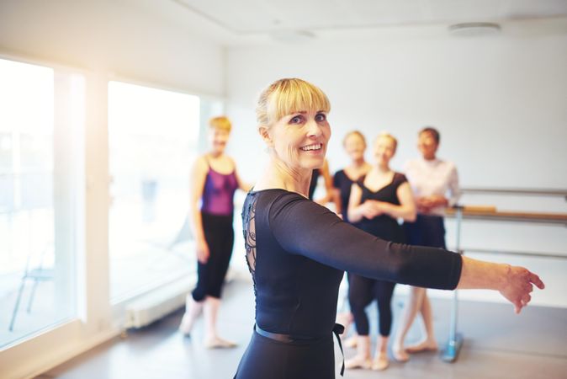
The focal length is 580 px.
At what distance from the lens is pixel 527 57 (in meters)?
4.82

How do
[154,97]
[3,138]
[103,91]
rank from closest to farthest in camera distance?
[3,138], [103,91], [154,97]

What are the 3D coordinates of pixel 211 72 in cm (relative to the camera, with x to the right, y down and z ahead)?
(-67, -109, 538)

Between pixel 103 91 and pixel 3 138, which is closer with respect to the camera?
pixel 3 138

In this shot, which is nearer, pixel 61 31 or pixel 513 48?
pixel 61 31

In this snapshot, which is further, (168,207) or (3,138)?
(168,207)

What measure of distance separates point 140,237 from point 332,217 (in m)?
3.76

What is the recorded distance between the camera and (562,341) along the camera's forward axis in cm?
394

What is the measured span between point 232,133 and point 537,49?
2.81 meters

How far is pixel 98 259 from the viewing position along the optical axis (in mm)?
3732

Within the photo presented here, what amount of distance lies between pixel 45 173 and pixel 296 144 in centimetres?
262

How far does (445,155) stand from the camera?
5059mm

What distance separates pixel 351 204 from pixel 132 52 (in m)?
1.86

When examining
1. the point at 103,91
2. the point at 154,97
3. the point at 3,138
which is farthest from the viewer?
the point at 154,97

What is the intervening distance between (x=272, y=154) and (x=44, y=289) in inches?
105

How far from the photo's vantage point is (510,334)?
4.06 m

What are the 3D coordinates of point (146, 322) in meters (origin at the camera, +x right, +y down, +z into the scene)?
(-0.94, 0.91, 3.99)

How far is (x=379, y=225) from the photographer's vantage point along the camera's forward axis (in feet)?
10.9

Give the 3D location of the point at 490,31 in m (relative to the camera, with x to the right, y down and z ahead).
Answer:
(1.57, -1.20, 4.43)

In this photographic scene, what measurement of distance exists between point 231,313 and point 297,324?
11.1 feet

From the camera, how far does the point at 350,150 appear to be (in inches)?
147

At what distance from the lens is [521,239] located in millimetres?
4918

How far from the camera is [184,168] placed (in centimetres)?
524
